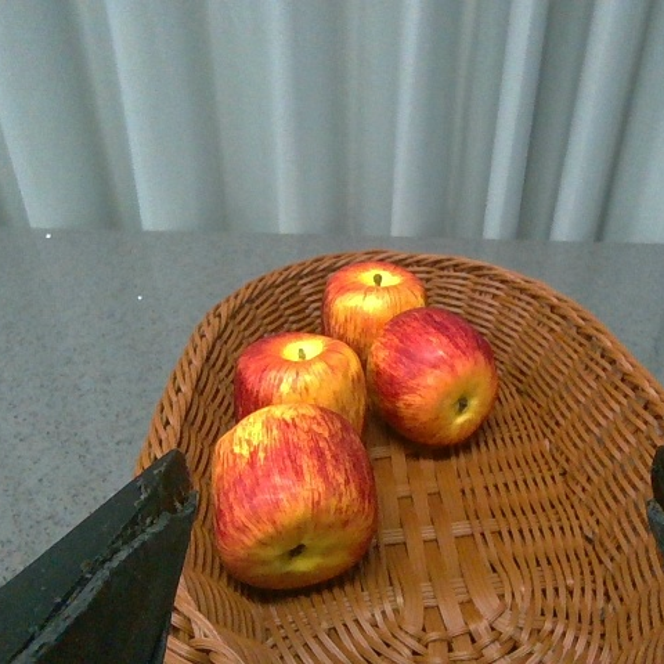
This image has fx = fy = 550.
Projected onto the approach axis, the distance from the fingertips to the basket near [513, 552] comes to 9cm.
The arm's lateral step to align the jaws with the basket is 6cm right.
In the gripper's camera frame, the direction toward the basket is down.
